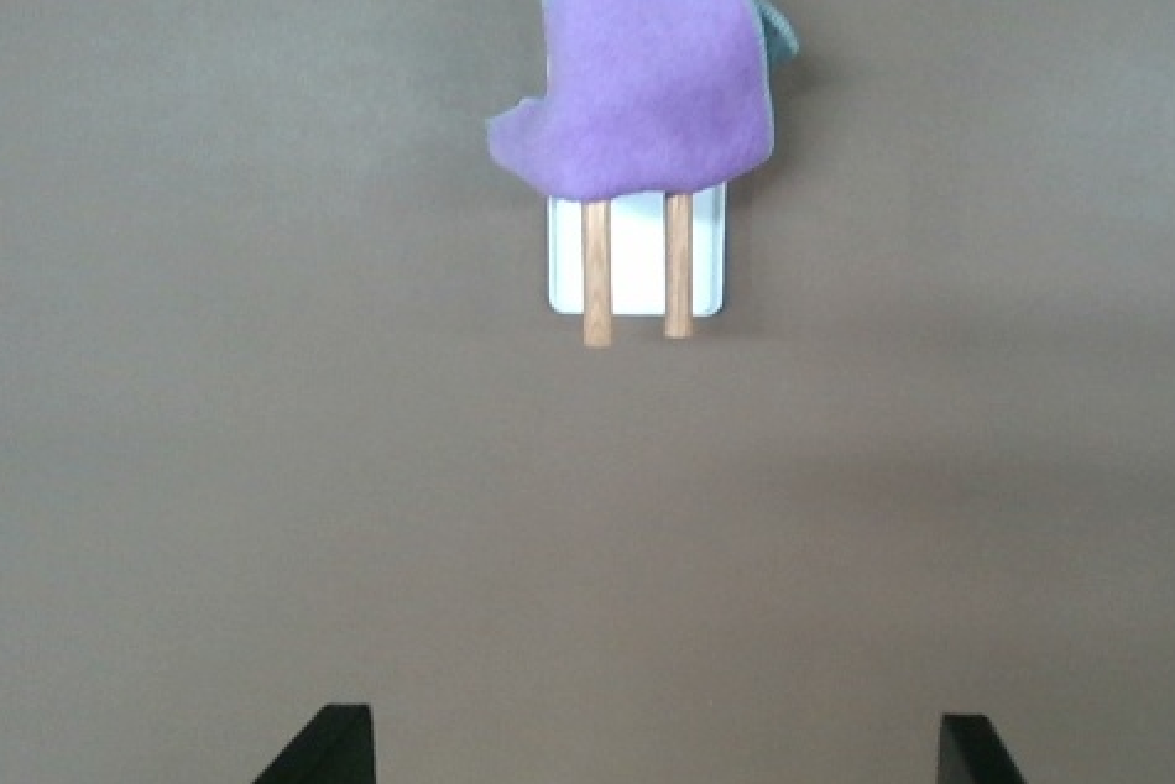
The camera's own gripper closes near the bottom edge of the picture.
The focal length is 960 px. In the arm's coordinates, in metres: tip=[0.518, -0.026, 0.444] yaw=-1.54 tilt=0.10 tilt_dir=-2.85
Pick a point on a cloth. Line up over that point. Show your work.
Cloth: pixel (659, 33)
Spot straight below the gripper: (686, 374)
Offset right in the picture ≈ -0.007 m
Offset up in the picture ≈ 0.177 m
Picture right, in the arm's axes = (cos(yaw), sin(yaw)) = (cos(-1.54), sin(-1.54)) = (0.031, -1.000)
Picture up, in the arm's axes = (-sin(yaw), cos(yaw)) = (1.000, 0.031)
Move = offset right × picture right + offset up × picture up = -0.007 × (0.031, -1.000) + 0.177 × (1.000, 0.031) = (0.177, 0.012) m
Target = tip + move = (0.518, -0.026) + (0.177, 0.012) = (0.695, -0.014) m
Distance to move = √(0.177² + 0.012²) = 0.177 m
Lined up to begin with (within 0.02 m)? 0.177 ≥ 0.02, so no
